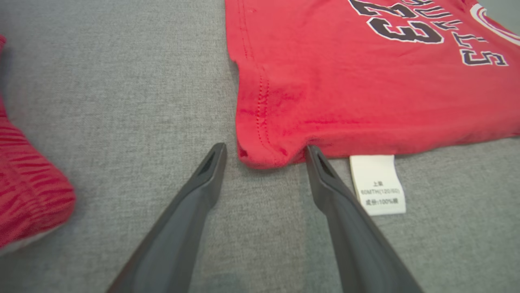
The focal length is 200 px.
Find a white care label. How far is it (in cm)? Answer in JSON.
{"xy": [379, 183], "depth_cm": 10.2}
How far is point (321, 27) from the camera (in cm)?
17.5
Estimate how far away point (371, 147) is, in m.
0.109
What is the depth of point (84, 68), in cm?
12.2
